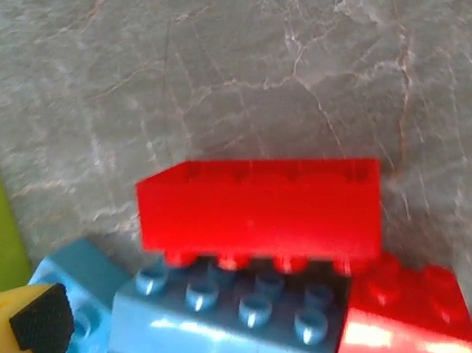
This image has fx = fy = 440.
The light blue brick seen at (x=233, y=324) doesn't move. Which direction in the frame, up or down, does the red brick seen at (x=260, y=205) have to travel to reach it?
down
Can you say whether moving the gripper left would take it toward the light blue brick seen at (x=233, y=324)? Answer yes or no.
yes
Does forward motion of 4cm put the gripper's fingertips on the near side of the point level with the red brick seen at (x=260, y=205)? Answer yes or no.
no
